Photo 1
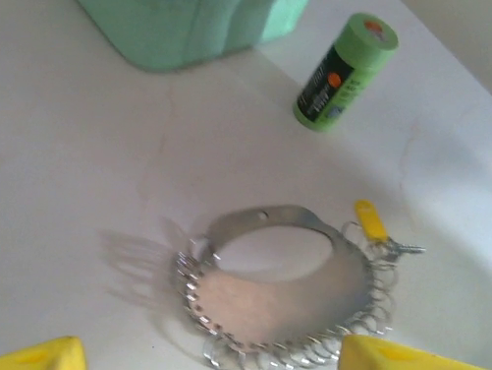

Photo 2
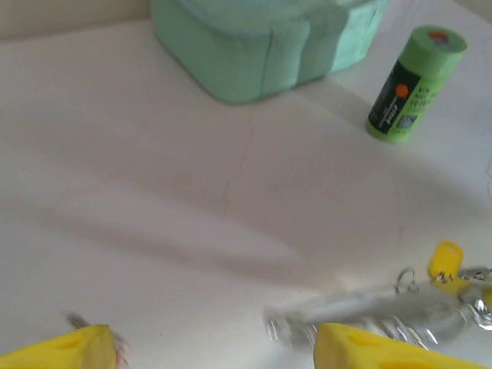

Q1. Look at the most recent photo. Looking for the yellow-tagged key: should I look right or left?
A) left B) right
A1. B)

